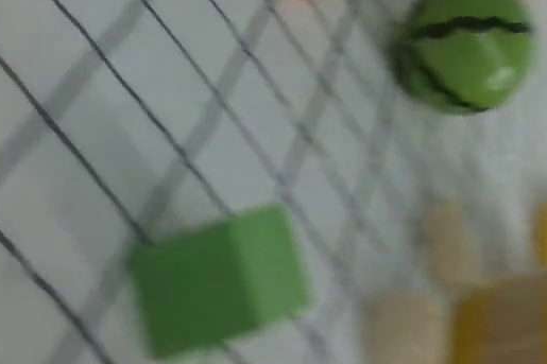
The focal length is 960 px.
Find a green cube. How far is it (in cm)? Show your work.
Pixel: (220, 283)
Opposite edges: (140, 309), (299, 256)
Span in the image = sqrt((299 - 140)**2 + (309 - 256)**2) = 168 px
Real span ~ 4.9 cm
Depth = focal length * real span / span in the image = 960 * 4.9 / 168 = 28.0 cm
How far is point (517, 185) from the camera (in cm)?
64.7
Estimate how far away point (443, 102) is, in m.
0.513
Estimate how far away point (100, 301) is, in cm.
26.8
